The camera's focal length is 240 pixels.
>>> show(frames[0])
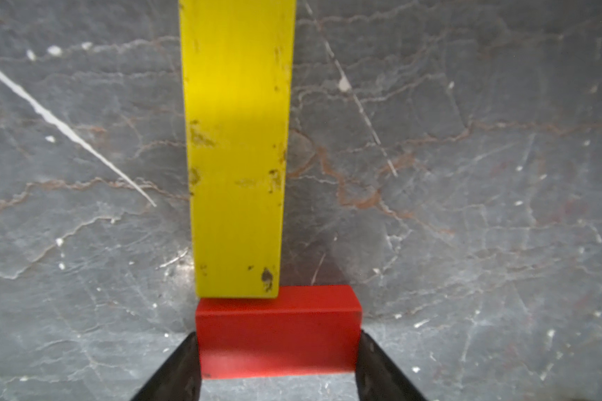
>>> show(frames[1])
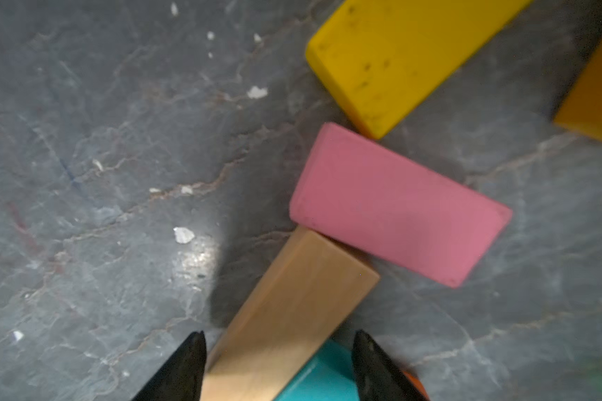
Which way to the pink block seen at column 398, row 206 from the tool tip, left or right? right
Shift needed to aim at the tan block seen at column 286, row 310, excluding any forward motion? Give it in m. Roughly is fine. right by 0.00, up by 0.02
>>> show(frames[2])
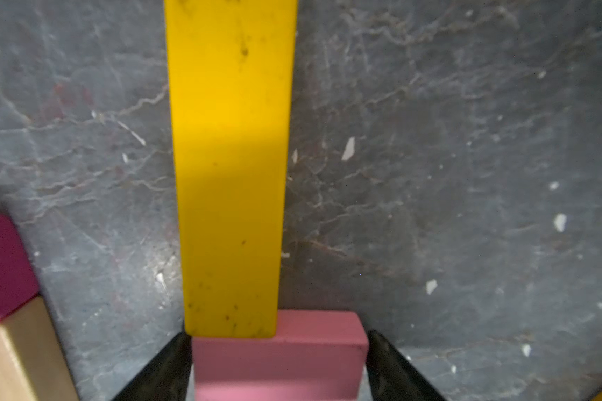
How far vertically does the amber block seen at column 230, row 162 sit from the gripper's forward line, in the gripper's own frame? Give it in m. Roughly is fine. up by 0.07
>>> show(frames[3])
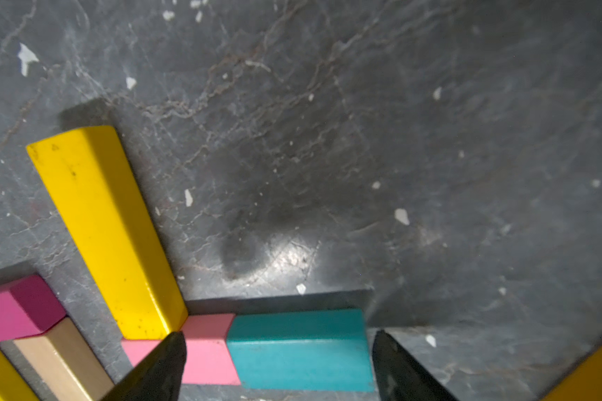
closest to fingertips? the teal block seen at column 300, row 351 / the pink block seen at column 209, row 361 teal block
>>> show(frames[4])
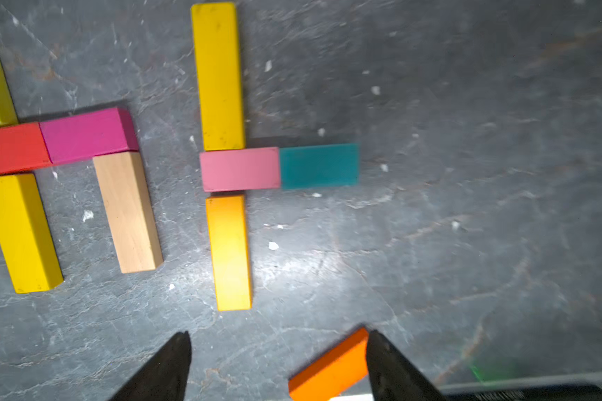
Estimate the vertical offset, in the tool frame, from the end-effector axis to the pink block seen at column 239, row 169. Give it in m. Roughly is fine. up by 0.03
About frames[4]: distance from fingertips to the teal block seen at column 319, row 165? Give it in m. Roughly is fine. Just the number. 0.12
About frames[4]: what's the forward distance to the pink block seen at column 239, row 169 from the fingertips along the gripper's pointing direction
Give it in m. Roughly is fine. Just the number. 0.11
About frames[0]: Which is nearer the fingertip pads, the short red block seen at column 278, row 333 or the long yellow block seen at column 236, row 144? short red block
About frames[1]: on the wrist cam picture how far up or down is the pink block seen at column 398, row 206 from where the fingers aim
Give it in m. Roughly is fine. up by 0.06
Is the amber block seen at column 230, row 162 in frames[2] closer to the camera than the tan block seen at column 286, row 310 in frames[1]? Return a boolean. True
